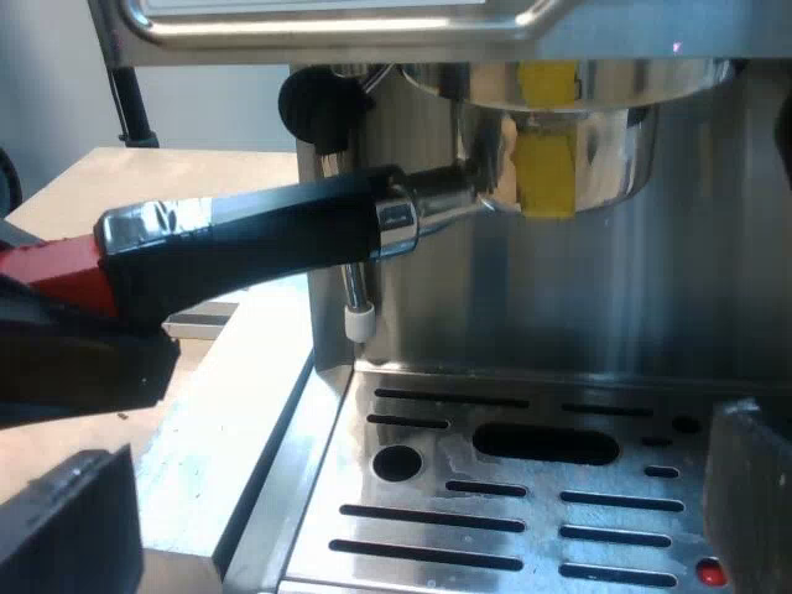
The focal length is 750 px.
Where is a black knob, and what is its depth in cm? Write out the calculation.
Pixel: (316, 107)
Opposite edges: (284, 83), (357, 128)
Apparent size = sqrt((357 - 284)**2 + (128 - 83)**2) = 86 px
Real size ~ 3.0 cm
Depth = focal length * real size / apparent size = 750 * 3.0 / 86 = 26.2 cm
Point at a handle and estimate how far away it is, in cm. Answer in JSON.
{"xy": [260, 235], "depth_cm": 19.8}
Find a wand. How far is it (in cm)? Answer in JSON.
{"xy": [355, 309], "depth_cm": 31.4}
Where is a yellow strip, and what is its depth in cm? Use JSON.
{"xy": [547, 162], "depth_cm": 20.1}
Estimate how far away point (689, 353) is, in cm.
30.9
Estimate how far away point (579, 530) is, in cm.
26.1
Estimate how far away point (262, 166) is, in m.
0.667
